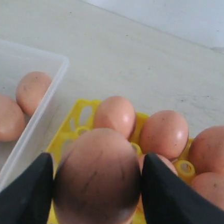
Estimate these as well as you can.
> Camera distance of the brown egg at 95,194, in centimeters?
9.9 cm
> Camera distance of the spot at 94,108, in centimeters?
25.2 cm
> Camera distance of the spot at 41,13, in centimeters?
44.5 cm
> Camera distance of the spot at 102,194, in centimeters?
9.9 cm
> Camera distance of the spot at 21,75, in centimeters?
32.7 cm
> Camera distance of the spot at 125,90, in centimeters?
34.5 cm
